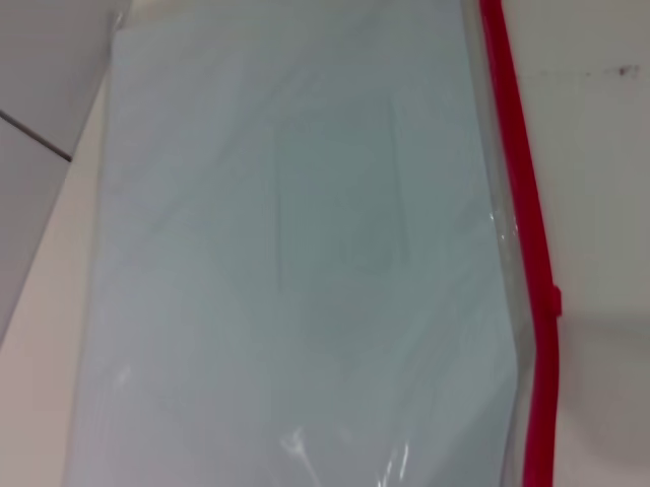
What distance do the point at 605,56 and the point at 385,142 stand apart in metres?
0.106

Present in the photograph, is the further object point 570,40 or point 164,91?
point 164,91

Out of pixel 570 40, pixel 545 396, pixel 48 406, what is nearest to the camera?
pixel 545 396

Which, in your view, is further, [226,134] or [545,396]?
[226,134]

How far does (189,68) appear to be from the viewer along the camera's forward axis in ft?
1.274

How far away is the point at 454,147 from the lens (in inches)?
11.57

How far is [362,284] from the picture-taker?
287 millimetres

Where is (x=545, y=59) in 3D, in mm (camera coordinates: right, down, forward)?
(107, -88, 294)

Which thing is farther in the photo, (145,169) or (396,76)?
(145,169)

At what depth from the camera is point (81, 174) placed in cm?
39.4

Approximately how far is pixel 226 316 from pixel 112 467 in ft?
0.302

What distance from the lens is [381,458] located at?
10.01 inches

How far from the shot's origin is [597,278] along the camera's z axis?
0.248 m

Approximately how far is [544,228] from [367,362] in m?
0.095

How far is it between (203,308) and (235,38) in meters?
0.173

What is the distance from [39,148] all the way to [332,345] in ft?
0.746

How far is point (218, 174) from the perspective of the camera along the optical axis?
0.348m

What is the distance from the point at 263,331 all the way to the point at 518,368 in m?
0.118

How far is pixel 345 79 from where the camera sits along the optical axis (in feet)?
1.101

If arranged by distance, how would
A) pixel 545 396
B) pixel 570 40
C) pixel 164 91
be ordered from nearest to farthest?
pixel 545 396
pixel 570 40
pixel 164 91

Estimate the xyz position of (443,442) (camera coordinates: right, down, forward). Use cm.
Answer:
(5.0, 7.8, 24.7)

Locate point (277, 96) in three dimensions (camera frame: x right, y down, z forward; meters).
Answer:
(-0.023, -0.085, 0.351)

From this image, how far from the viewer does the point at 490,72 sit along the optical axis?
0.993 ft
